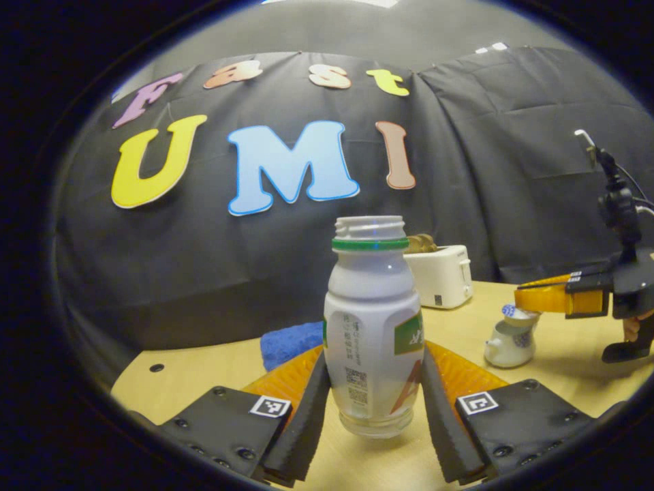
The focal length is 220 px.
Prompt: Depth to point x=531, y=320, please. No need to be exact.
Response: roughly 17 centimetres

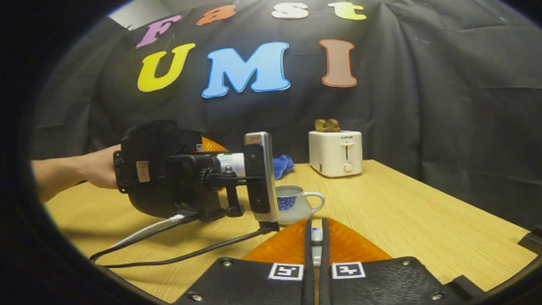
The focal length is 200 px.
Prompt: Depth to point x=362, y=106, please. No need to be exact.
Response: roughly 71 centimetres

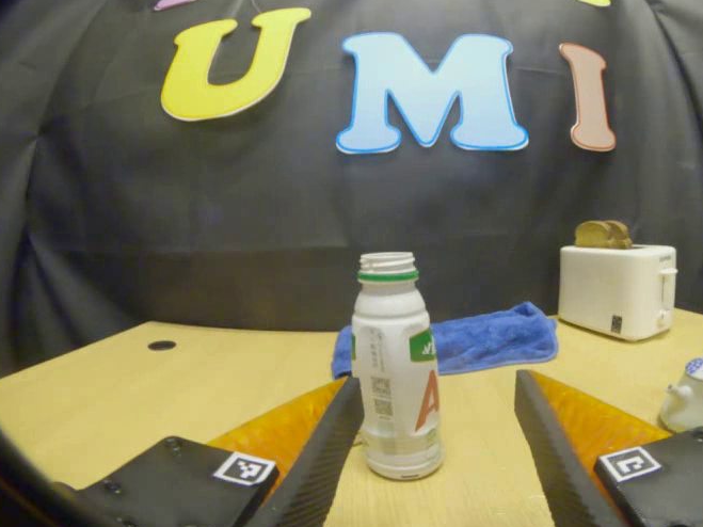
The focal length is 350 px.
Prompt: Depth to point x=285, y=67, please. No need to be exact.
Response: roughly 61 centimetres

